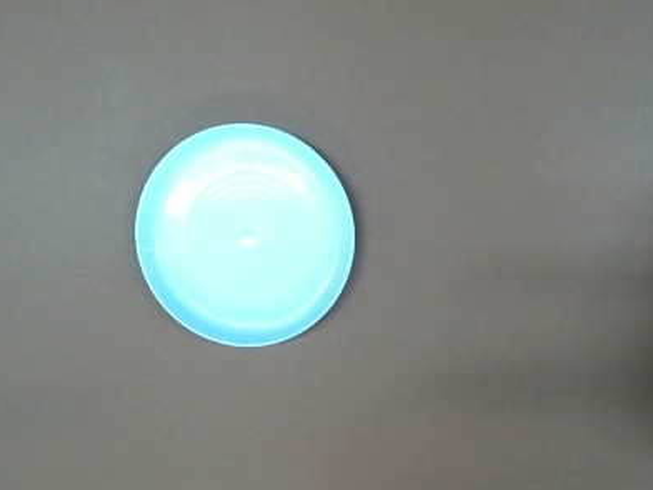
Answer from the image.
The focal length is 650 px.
Prompt: Give me the width of the blue plate, please. Answer in inches. Number only.
Response: 7.3

Prompt: What's the distance to the blue plate from the camera position, in inches? Number only.
Response: 21.6

